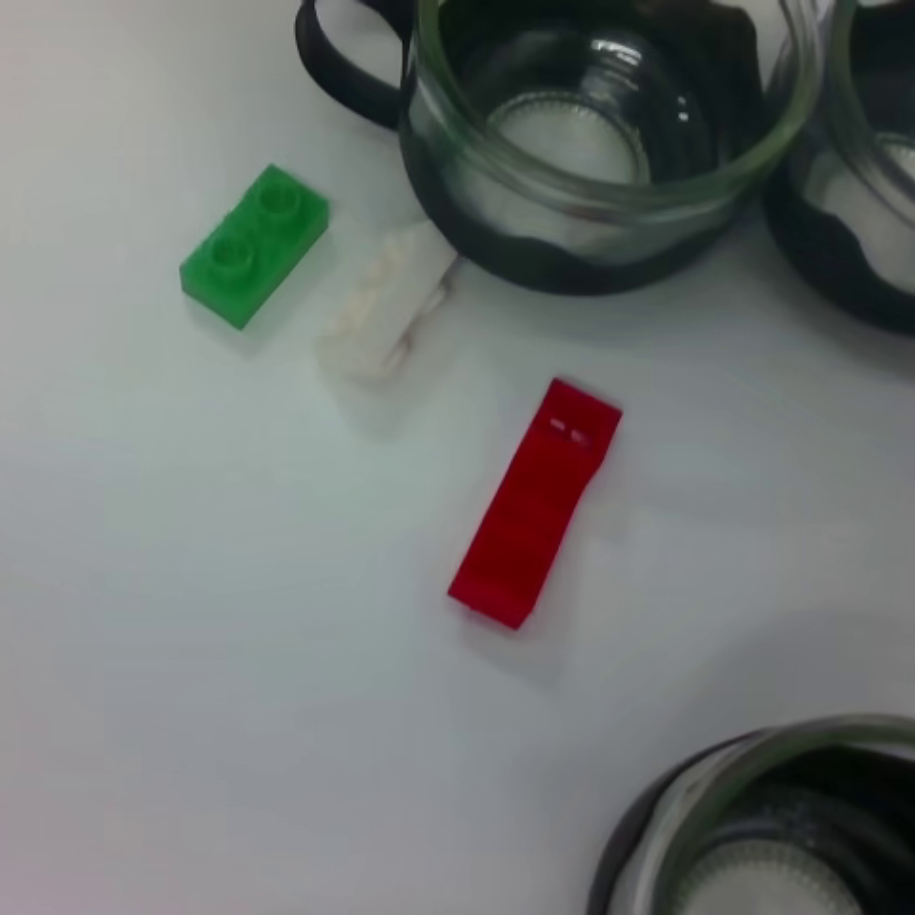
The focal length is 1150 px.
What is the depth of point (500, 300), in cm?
24.9
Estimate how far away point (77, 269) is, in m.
0.245
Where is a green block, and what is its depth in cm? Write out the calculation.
Position in the image: (241, 265)
Endpoints: (206, 305), (303, 187)
Size in pixels = sqrt((303 - 206)^2 + (305 - 187)^2) = 153 px
True size ≈ 3.2 cm
Depth = focal length * true size / size in pixels = 1150 * 3.2 / 153 = 24.1 cm
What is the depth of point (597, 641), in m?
0.227
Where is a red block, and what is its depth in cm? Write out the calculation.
Position in the image: (508, 563)
Endpoints: (501, 487), (569, 520)
Size in pixels = sqrt((569 - 501)^2 + (520 - 487)^2) = 76 px
True size ≈ 1.5 cm
Depth = focal length * true size / size in pixels = 1150 * 1.5 / 76 = 22.7 cm
